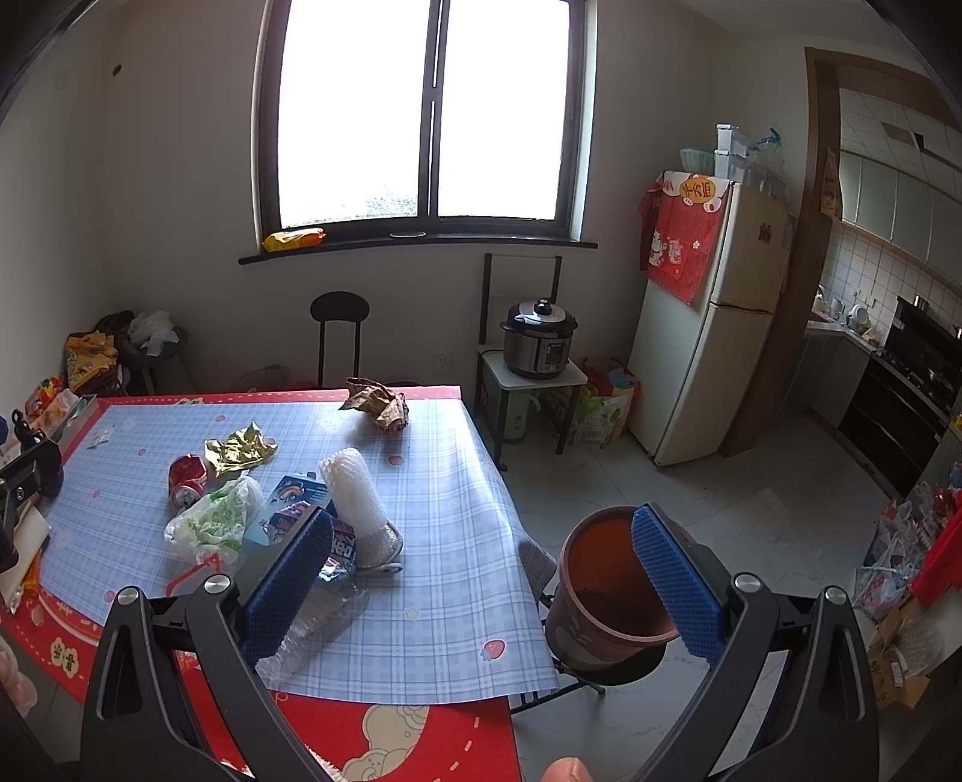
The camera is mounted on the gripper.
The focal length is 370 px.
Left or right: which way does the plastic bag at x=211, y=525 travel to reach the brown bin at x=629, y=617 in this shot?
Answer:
right
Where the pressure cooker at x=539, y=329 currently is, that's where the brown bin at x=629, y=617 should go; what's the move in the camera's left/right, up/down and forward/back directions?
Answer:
left 6.9 cm; up 69.1 cm; forward 76.7 cm
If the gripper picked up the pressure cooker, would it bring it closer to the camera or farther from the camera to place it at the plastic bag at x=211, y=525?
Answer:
closer
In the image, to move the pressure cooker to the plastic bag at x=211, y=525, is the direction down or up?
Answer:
down
